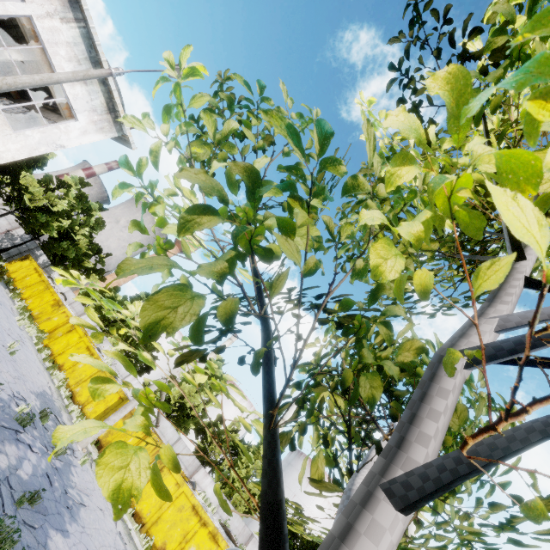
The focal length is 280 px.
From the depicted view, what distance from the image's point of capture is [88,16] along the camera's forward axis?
11633mm

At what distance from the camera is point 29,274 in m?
27.6

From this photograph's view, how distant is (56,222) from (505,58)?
38.5 metres

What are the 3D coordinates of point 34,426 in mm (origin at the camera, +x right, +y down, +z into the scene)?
(-9294, 5869, 10641)

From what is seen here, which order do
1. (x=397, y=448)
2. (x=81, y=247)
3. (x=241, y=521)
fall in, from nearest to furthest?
(x=397, y=448), (x=241, y=521), (x=81, y=247)

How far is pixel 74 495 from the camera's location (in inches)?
386

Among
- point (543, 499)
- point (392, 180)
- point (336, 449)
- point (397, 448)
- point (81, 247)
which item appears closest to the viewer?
point (392, 180)

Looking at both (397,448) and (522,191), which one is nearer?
(522,191)

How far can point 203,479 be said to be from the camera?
821 inches

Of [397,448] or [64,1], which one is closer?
[397,448]

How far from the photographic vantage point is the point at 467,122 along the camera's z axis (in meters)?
0.73

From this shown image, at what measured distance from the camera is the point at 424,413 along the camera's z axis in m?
1.45

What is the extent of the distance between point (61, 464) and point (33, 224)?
24.3 meters

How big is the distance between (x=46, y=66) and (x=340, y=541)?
67.6 ft

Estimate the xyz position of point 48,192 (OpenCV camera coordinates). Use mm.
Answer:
(-20830, -7629, 25297)

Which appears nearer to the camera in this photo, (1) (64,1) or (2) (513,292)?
(2) (513,292)

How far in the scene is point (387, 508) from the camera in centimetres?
118

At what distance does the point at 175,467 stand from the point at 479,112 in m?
3.01

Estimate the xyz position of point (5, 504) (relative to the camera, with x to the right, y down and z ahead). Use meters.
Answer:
(-6.35, 5.40, 6.48)

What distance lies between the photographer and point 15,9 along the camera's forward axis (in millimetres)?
10445

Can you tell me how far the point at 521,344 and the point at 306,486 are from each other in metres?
54.5

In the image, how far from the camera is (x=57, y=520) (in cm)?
799

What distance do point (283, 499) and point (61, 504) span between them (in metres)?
11.9
